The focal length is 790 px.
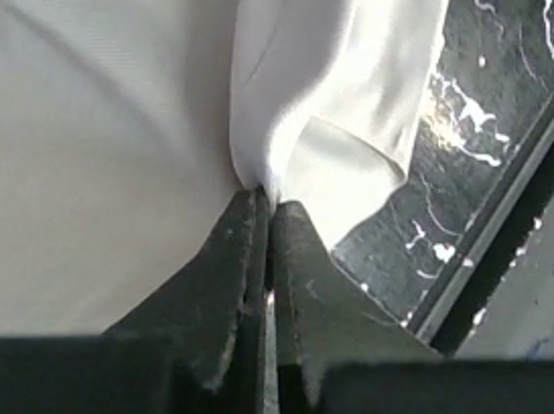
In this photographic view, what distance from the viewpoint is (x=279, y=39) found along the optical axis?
0.496ft

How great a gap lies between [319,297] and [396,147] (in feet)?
0.582

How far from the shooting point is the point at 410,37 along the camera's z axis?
25.2cm

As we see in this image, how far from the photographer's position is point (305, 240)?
0.115 m

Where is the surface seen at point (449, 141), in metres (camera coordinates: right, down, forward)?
(0.064, -0.025, 0.293)

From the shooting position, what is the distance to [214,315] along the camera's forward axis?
0.289 feet

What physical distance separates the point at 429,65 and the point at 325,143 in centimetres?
4.7

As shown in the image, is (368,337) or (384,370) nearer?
(384,370)

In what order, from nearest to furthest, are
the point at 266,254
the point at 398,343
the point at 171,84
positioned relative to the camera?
the point at 398,343 < the point at 266,254 < the point at 171,84

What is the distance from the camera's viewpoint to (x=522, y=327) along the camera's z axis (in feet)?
1.241

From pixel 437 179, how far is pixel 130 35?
16.0cm

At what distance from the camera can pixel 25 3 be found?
6.20 inches

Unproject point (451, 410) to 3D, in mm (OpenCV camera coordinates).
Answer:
(7, 8, 33)

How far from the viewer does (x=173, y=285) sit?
0.098m

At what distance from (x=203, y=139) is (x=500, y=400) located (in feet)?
0.495

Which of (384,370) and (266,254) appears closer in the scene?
(384,370)

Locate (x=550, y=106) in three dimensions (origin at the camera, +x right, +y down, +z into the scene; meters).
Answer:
(0.120, -0.044, 0.341)

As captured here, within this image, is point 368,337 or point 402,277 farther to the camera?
point 402,277

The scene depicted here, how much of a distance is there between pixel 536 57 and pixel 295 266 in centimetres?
24.3

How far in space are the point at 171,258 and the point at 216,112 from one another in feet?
0.128

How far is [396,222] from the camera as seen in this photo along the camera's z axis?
0.953 ft

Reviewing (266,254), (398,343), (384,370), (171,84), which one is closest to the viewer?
(384,370)

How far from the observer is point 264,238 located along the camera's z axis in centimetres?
11.8
